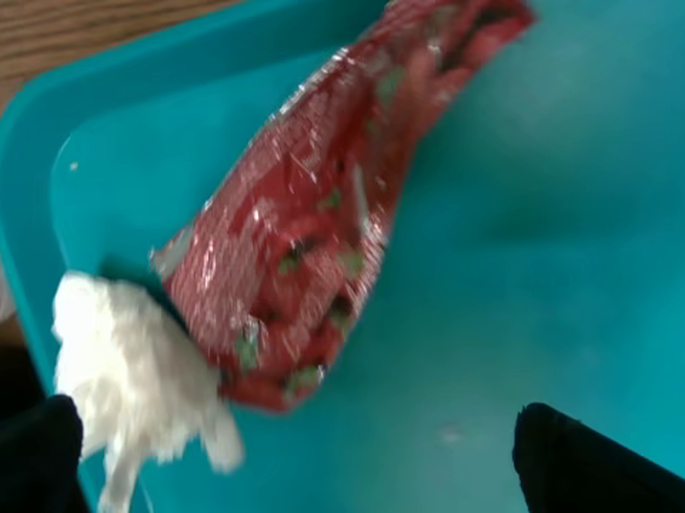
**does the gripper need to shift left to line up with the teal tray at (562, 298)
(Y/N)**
N.

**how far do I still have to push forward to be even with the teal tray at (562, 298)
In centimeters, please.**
4.3 centimeters.

